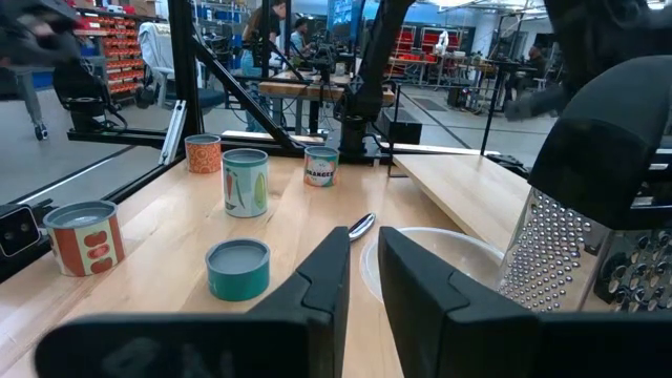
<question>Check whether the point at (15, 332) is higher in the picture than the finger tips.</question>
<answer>No.</answer>
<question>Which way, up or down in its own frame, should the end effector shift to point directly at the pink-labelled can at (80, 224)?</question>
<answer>It's down in the gripper's frame.</answer>
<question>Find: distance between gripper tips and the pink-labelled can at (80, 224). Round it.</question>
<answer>Around 35 centimeters, I'd say.</answer>
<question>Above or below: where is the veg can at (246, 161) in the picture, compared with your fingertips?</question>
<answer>The veg can at (246, 161) appears above the fingertips in the picture.</answer>
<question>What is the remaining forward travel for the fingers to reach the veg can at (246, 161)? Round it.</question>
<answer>About 38 centimeters, forward only.</answer>
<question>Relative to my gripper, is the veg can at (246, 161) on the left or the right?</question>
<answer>The veg can at (246, 161)? left.</answer>
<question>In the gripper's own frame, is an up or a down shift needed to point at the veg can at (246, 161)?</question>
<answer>It's down.</answer>
